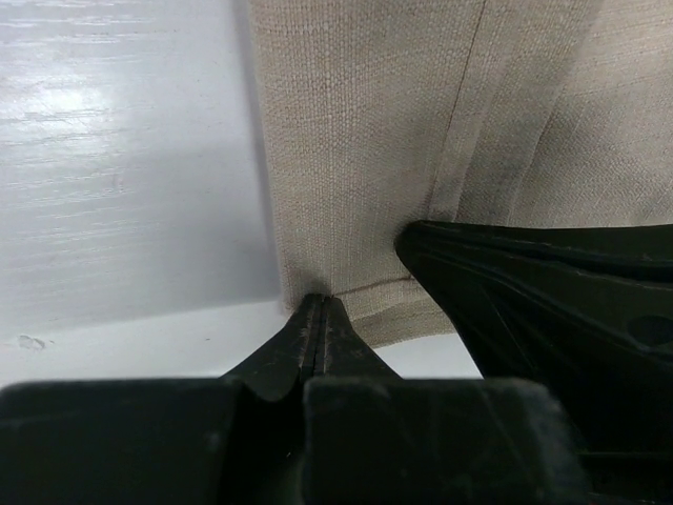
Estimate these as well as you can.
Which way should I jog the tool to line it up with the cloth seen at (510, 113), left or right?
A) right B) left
A
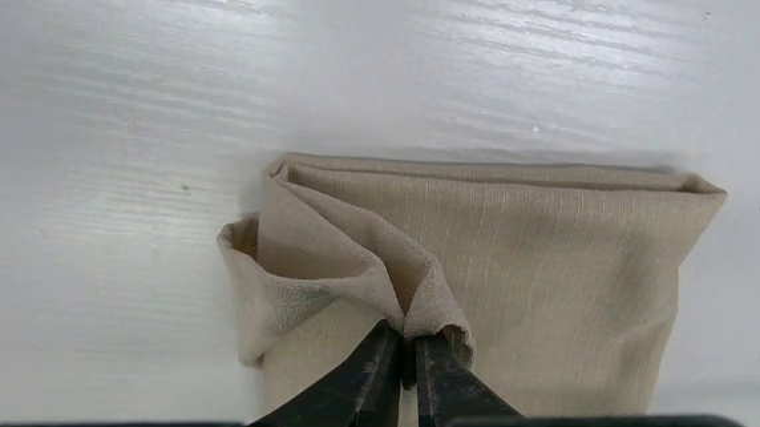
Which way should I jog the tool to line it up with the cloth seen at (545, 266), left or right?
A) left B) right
B
